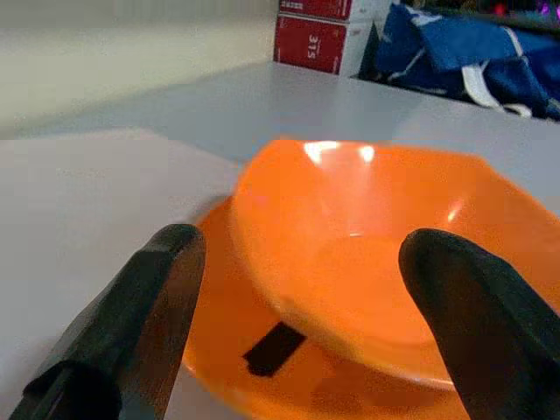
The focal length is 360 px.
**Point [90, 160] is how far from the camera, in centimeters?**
Approx. 32.5 cm.

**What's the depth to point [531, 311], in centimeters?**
Approx. 6.3 cm.

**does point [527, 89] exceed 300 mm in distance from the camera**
Yep.

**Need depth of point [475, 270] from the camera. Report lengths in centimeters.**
Approx. 7.3 cm.

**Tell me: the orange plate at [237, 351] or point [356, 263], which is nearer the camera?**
The orange plate at [237, 351].

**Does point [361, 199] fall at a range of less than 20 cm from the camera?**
Nope.

